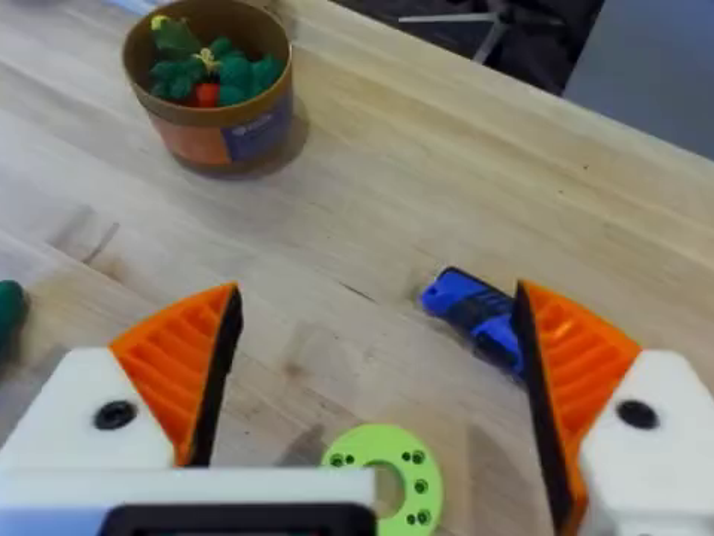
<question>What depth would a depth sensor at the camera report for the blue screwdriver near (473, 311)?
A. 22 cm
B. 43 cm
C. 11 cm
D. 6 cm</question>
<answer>B</answer>
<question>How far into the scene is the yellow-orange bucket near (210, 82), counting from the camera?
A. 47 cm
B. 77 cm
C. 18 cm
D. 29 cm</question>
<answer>A</answer>
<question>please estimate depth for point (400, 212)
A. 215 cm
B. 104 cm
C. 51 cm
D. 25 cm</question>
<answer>C</answer>
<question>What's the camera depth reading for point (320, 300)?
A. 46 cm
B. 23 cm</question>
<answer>A</answer>
